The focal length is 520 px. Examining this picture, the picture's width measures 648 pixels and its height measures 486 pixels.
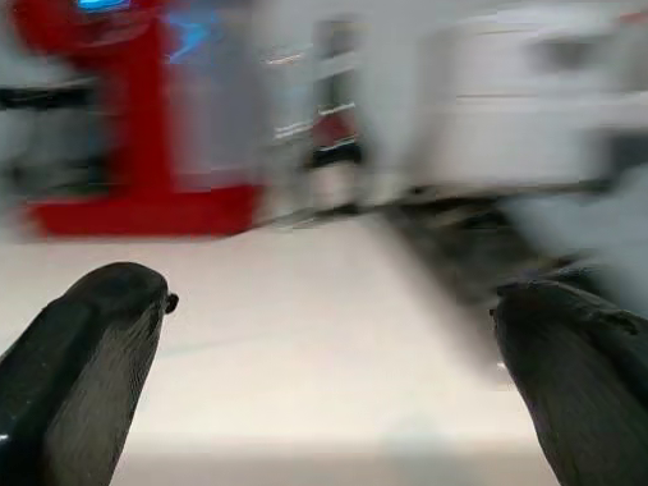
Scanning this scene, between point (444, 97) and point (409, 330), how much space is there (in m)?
0.290

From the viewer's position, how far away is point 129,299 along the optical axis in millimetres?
82

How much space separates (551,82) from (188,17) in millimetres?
324

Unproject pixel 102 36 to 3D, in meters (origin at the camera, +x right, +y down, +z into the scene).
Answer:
(-0.199, -0.186, 0.451)

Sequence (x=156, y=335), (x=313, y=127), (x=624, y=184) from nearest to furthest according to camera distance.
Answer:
(x=156, y=335), (x=624, y=184), (x=313, y=127)

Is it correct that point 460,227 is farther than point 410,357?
Yes

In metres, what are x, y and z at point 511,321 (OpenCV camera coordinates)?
(0.035, 0.015, 0.099)

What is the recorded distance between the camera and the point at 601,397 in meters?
0.073

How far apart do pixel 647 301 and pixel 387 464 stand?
142mm

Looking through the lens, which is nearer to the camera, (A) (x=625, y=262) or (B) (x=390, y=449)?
(B) (x=390, y=449)

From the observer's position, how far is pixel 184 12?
456mm

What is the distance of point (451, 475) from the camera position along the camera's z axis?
0.589ft

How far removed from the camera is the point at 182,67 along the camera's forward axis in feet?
1.526

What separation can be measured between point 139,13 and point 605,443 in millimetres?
484

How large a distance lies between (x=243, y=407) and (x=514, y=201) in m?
0.284

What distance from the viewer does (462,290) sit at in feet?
1.077

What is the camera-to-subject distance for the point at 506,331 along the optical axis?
0.101m

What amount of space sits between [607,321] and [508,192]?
41.8cm

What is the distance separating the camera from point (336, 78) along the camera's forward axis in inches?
23.01

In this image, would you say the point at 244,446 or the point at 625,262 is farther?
the point at 625,262

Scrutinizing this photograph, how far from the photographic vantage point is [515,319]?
97 mm

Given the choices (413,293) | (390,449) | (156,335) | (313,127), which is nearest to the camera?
(156,335)

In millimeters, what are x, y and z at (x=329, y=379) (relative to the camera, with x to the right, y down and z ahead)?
(2, 62, 234)
